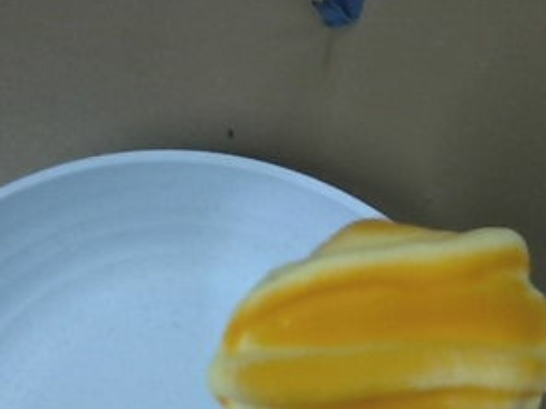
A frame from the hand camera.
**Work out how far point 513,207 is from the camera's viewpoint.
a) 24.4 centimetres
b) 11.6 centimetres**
a) 24.4 centimetres

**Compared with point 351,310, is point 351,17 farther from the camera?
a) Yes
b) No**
a) Yes

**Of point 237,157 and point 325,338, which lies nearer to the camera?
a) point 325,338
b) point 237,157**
a) point 325,338

